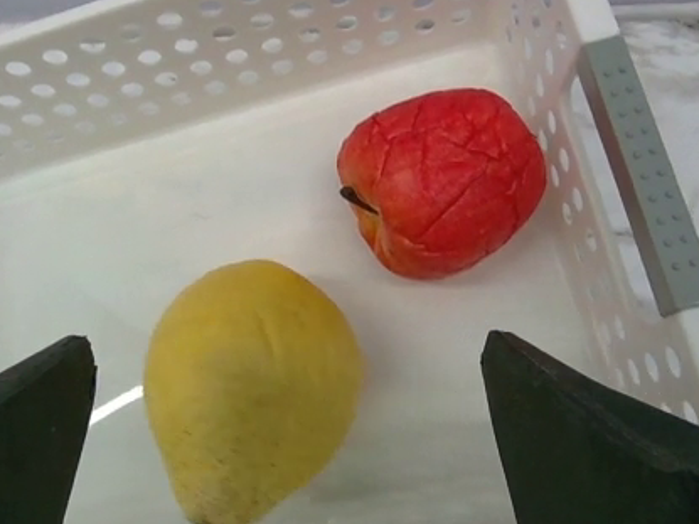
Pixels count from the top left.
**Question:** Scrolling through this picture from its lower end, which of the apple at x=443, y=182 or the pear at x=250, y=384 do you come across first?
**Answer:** the pear

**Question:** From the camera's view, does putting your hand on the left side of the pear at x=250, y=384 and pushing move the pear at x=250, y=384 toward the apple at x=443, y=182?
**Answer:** yes

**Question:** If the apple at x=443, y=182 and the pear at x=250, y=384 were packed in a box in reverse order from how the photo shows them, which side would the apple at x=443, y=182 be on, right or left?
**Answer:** left

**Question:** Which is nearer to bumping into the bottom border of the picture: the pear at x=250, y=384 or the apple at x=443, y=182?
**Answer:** the pear

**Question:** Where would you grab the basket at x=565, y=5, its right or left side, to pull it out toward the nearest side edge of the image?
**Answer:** right

